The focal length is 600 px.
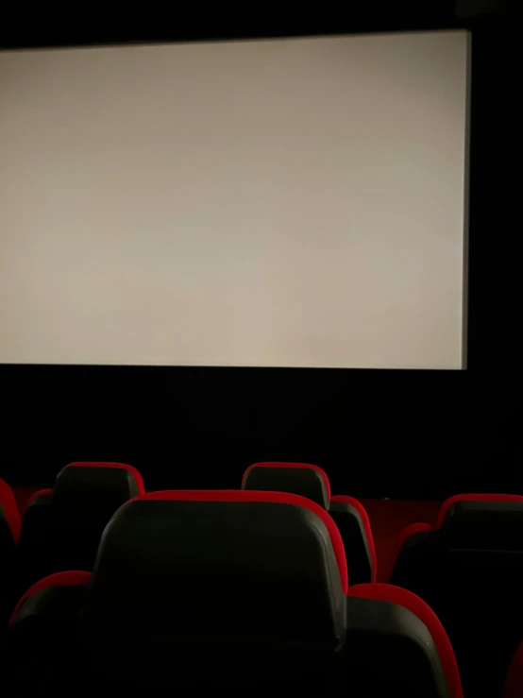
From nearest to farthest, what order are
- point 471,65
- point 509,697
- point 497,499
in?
point 509,697, point 497,499, point 471,65

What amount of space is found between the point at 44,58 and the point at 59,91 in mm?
242

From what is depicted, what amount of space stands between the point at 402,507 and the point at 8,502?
3.10 m

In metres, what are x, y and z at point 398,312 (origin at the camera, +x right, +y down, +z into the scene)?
(0.88, -0.24, 3.80)

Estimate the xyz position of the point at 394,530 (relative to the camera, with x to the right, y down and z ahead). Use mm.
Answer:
(777, 1062, 3488)

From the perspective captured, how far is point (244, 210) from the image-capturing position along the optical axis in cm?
390

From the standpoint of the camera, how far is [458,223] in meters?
3.76

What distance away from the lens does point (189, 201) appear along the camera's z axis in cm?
391

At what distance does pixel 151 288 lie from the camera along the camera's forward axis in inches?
156

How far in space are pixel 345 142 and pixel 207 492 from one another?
347 cm

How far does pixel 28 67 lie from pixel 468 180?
301cm

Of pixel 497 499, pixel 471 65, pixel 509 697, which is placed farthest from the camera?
pixel 471 65

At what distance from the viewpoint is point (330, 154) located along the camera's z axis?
3.82 metres

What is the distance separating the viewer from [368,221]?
3809mm

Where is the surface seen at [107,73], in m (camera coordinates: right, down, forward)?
(-1.02, -1.83, 3.95)

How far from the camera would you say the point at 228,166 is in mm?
3900

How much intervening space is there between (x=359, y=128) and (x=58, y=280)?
7.28 feet

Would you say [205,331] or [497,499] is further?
[205,331]

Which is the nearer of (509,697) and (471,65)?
(509,697)

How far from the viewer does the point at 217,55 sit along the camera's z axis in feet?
12.8

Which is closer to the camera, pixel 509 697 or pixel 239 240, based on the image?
pixel 509 697

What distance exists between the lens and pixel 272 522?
685 millimetres

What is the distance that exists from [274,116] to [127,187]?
42.0 inches
